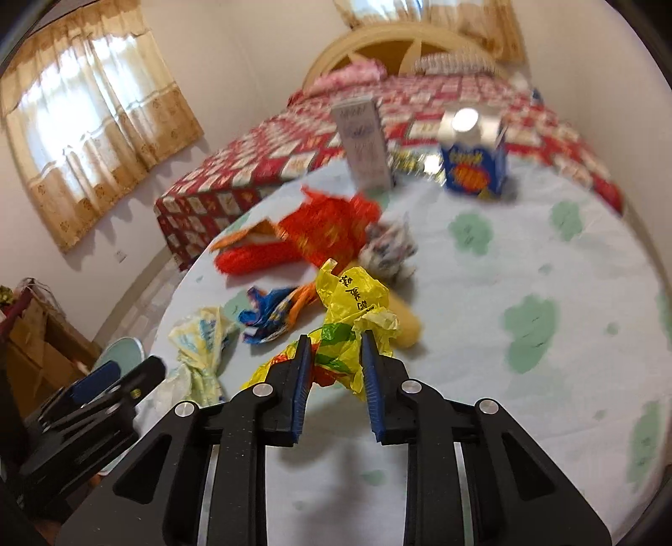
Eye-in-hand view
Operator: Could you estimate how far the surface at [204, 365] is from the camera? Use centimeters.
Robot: approx. 18.8 centimeters
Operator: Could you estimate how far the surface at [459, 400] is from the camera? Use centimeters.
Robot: approx. 13.7 centimeters
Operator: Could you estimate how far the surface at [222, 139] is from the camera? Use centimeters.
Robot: approx. 210.5 centimeters
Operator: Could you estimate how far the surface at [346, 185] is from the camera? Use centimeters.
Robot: approx. 37.4 centimeters
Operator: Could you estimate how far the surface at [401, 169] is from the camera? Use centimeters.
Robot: approx. 34.9 centimeters
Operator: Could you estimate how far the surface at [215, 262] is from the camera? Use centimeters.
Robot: approx. 28.4 centimeters
